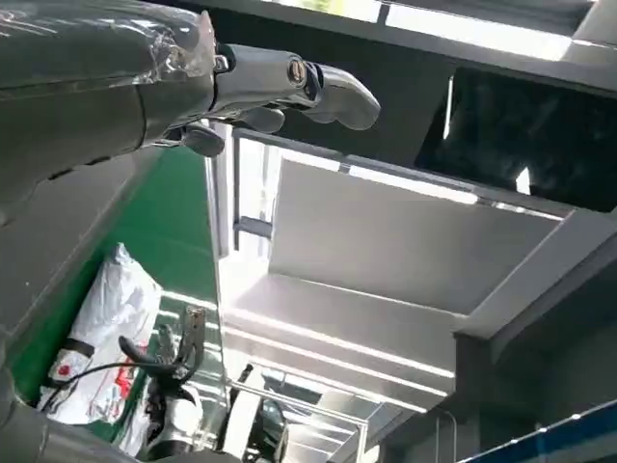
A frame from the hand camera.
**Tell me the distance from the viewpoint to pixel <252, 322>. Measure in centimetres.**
Maybe 373.1 cm.

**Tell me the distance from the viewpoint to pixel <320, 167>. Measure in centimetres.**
Maybe 292.8 cm.

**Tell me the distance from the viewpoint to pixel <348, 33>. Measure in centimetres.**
Maybe 39.0 cm.

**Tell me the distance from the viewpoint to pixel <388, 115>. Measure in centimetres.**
Maybe 43.7 cm.

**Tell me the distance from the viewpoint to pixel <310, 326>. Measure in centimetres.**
Maybe 368.8 cm.

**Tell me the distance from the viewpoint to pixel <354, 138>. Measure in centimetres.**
Maybe 47.1 cm.

